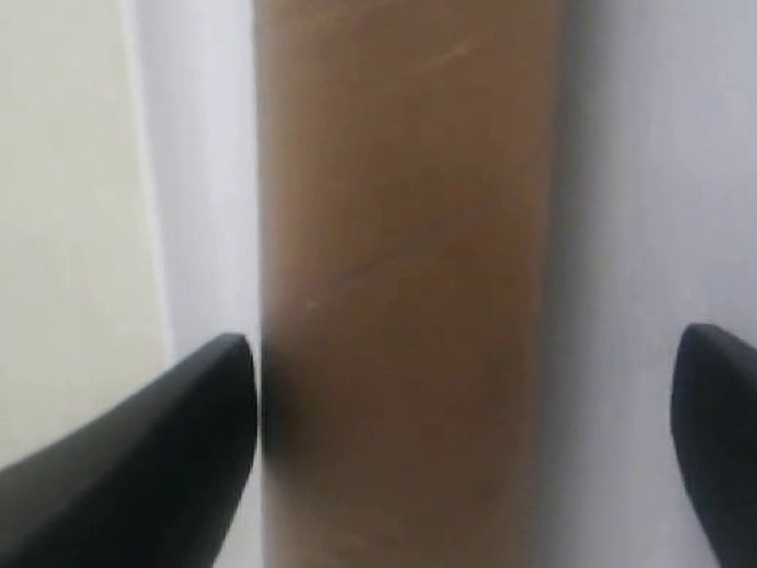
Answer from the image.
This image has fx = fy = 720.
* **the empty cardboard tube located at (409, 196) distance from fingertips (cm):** 4.0
